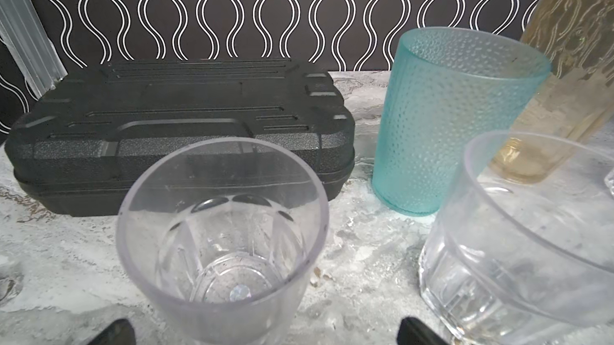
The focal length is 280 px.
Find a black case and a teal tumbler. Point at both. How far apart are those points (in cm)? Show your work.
Black case: at (120, 113), depth ≈ 20.3 cm
Teal tumbler: at (466, 77), depth ≈ 14.2 cm
Offset in the image plane ≈ 20.9 cm
Depth offset = 20.3 - 14.2 = 6.1 cm
Total distance = sqrt(offset in the image plane^2 + depth offset^2) = sqrt(20.9^2 + 6.1^2) = 21.8 cm
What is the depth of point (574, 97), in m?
0.198
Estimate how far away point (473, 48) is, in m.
0.193
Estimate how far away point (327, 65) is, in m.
0.459
